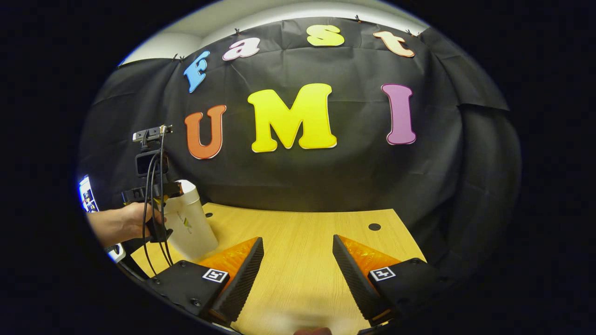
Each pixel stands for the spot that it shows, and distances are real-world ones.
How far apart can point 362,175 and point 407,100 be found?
17.04 inches

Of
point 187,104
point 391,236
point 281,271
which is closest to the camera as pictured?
point 281,271

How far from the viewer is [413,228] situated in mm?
615

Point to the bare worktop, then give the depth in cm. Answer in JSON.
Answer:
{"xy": [302, 232], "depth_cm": 55.1}

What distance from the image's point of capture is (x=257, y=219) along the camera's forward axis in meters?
0.653

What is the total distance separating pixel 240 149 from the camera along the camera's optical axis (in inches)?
24.58

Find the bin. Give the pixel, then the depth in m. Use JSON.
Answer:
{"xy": [191, 228], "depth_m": 0.358}

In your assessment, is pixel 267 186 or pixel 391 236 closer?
pixel 391 236

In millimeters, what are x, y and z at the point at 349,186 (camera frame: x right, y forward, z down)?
(217, 601, 71)

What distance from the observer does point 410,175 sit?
20.88 inches

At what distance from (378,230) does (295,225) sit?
34.7 cm

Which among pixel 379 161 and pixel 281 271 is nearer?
pixel 281 271

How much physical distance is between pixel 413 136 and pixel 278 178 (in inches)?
24.65

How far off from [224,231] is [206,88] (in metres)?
0.825

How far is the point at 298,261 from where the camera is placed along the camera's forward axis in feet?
1.302

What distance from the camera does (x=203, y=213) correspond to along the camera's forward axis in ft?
1.373

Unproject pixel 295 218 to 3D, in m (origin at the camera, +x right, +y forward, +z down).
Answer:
(-0.011, 0.656, 0.243)

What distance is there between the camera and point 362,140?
518 mm

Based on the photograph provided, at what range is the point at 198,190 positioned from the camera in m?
0.742
